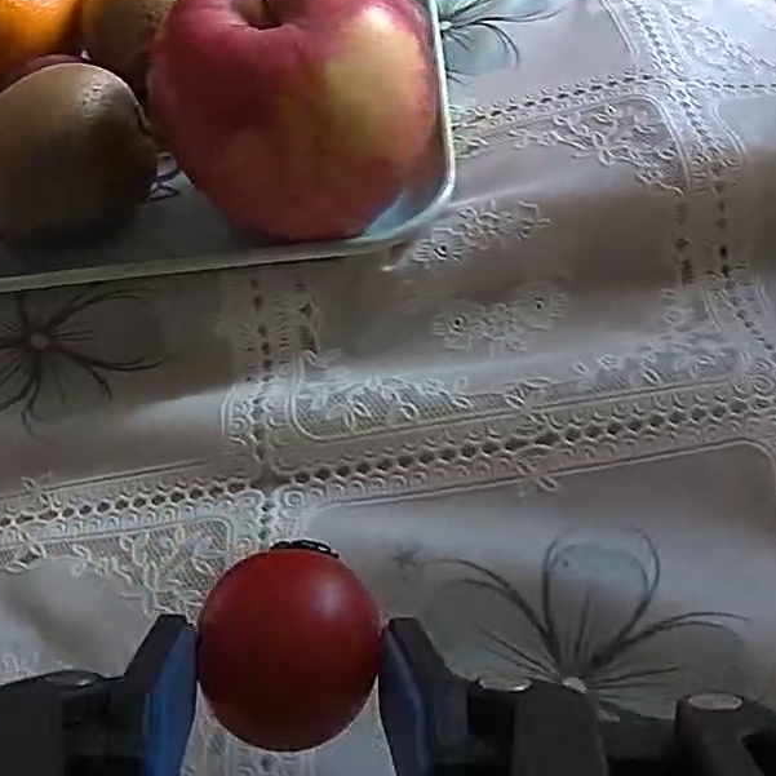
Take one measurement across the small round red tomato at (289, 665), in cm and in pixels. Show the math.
True size ≈ 3.0 cm
Edges: (289, 542), (289, 753)
Size in pixels = 753 - 542 = 211 px
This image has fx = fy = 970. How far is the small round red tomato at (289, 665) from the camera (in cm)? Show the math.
Depth = focal length · true size / size in pixels = 970 · 3.0 / 211 = 13.8 cm
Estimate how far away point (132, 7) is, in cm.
29.6
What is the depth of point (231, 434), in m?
0.249
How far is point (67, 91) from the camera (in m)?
0.263
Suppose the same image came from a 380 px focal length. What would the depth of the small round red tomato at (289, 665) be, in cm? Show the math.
Depth = focal length · true size / size in pixels = 380 · 3.0 / 211 = 5.4 cm
